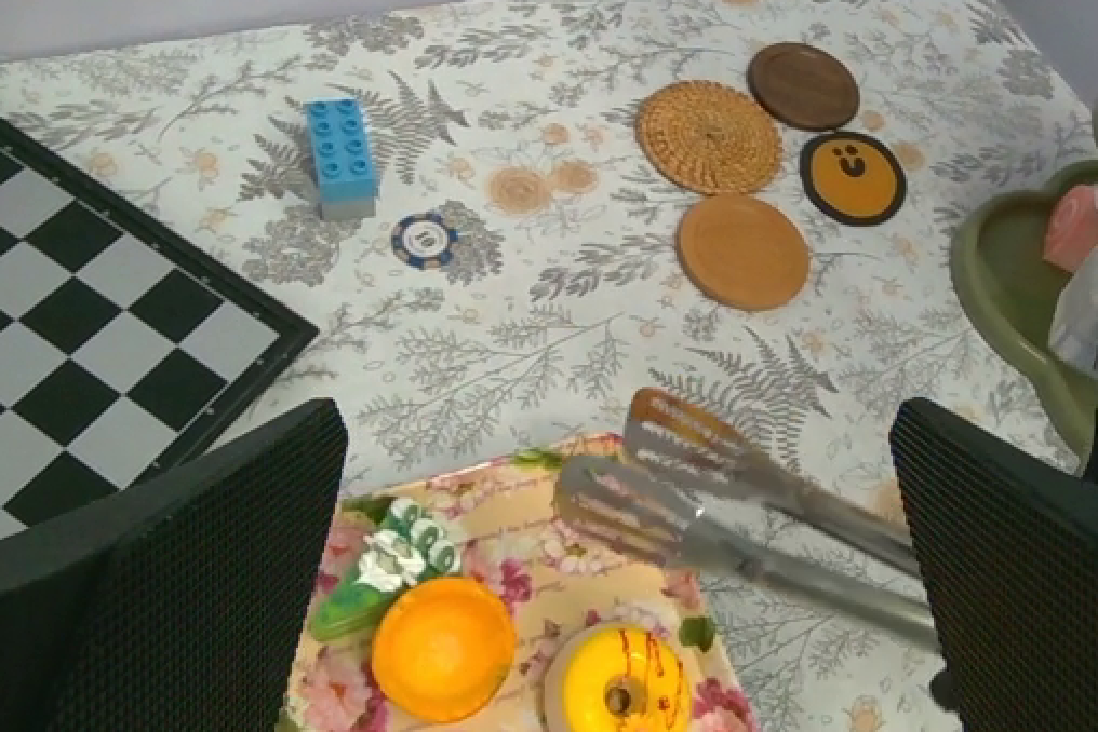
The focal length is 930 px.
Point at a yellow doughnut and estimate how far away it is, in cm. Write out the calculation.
Position in the image: (614, 687)
Opposite edges: (543, 702), (688, 702)
Size in pixels = 688 - 543 = 145 px
Actual size ≈ 6.6 cm
Distance from the camera = focal length · actual size / size in pixels = 930 · 6.6 / 145 = 42.3 cm
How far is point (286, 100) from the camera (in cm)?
60.8
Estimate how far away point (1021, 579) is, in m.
0.10
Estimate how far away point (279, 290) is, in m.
0.53
